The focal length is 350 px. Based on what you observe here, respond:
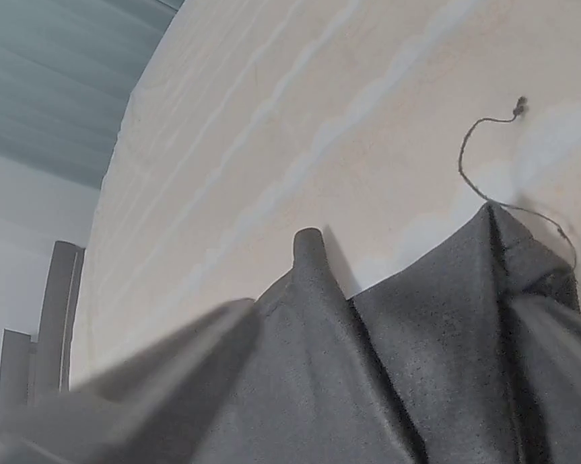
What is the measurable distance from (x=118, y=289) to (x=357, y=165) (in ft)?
1.65

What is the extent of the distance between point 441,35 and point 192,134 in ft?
1.04

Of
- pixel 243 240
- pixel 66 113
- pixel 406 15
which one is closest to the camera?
pixel 406 15

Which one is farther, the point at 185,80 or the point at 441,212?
the point at 185,80

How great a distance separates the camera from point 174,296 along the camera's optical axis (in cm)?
32.3

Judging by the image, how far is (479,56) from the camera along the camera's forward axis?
10.6cm

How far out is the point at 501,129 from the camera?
0.321 ft

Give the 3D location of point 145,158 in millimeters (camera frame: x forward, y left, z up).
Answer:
(595, 255, 116)

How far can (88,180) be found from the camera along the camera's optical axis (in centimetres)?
249.9

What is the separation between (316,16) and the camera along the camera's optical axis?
0.709ft

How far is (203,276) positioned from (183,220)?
86mm

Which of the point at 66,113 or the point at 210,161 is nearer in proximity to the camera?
the point at 210,161

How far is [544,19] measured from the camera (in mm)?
83

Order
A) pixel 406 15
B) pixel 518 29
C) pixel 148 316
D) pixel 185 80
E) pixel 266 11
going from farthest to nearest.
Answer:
pixel 185 80 → pixel 148 316 → pixel 266 11 → pixel 406 15 → pixel 518 29

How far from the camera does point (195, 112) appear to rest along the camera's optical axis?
398 millimetres

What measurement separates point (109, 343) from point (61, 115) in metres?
1.96

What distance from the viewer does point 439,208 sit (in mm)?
116

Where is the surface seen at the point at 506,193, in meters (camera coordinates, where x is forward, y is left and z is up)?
(0.095, -0.067, 0.009)

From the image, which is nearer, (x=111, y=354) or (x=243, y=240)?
(x=243, y=240)

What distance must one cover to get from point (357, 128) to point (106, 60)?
6.490ft

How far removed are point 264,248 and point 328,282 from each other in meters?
0.07

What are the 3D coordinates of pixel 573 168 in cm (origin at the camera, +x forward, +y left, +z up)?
(7.7, -8.0, 1.3)

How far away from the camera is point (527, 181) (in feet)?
0.29
